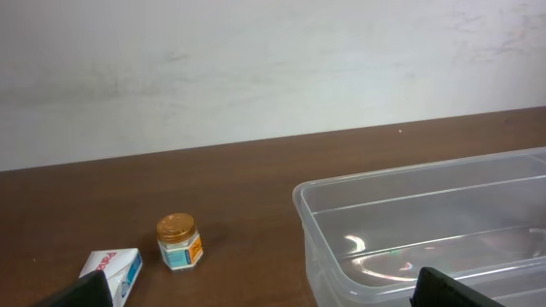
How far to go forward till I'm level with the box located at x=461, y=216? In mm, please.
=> 210 millimeters
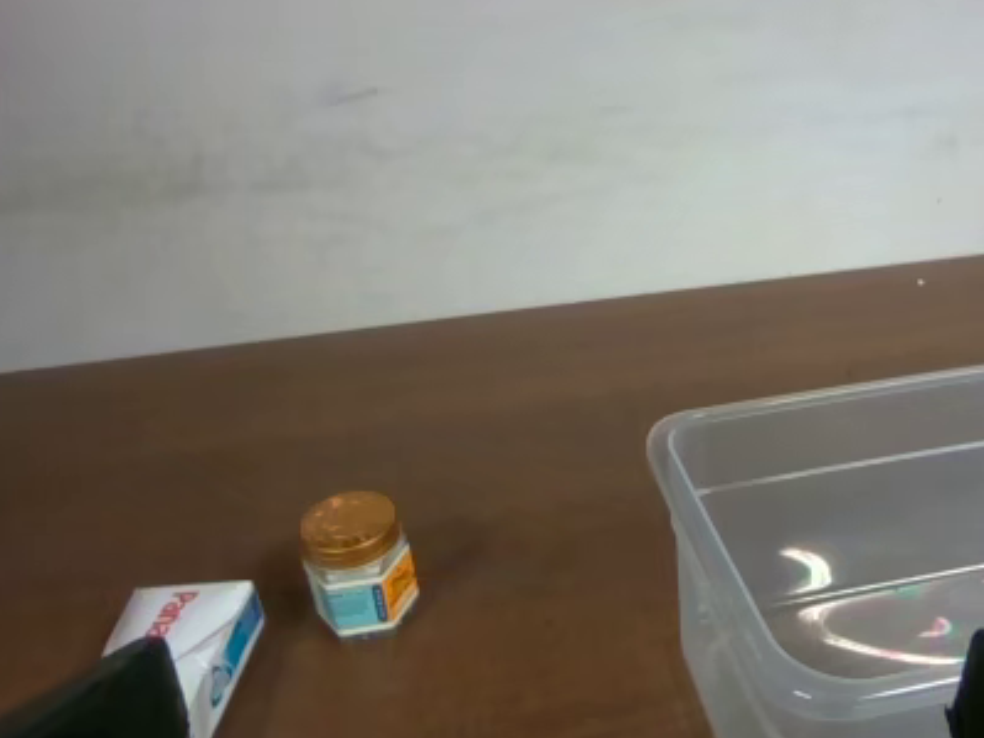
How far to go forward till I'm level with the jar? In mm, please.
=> 185 millimeters
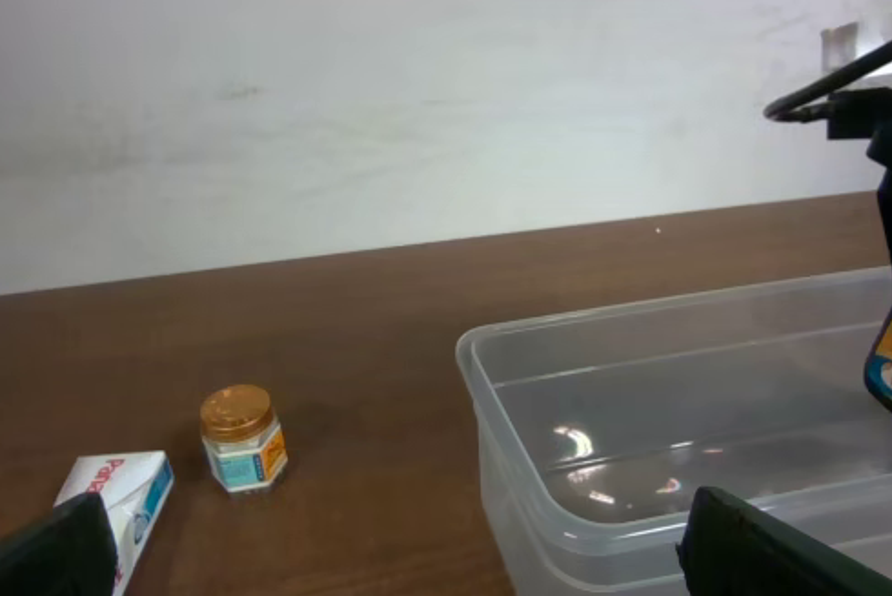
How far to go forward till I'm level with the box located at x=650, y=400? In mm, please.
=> 198 millimeters
